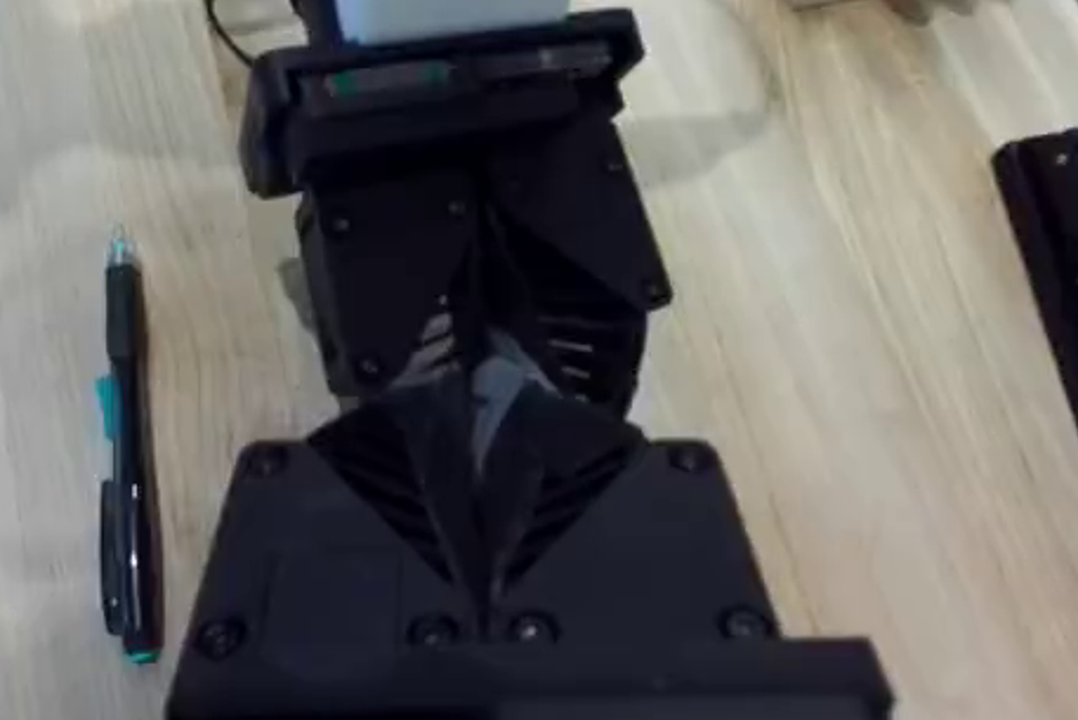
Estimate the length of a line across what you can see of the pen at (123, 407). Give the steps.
Physical size ~ 14.6 cm
Opposite edges: (117, 230), (133, 659)
Size in pixels = sqrt((133 - 117)**2 + (659 - 230)**2) = 429 px
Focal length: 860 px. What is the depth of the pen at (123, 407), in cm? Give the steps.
Distance = focal length * physical size / size in pixels = 860 * 14.6 / 429 = 29.3 cm
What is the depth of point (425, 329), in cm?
20.9
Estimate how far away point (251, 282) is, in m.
0.31
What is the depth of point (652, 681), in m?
0.10
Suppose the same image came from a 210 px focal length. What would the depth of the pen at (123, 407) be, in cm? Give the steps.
Distance = focal length * physical size / size in pixels = 210 * 14.6 / 429 = 7.1 cm
